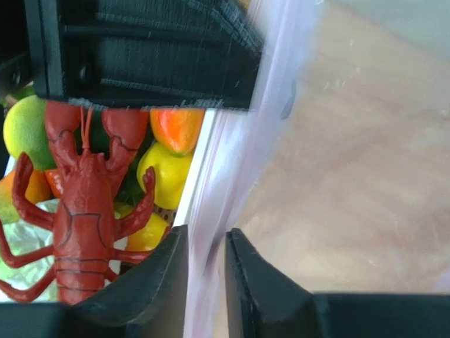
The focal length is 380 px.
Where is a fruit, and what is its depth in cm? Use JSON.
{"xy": [175, 122], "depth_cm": 34.3}
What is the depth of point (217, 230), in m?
0.145
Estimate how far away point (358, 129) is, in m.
0.383
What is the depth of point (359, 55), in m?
0.391
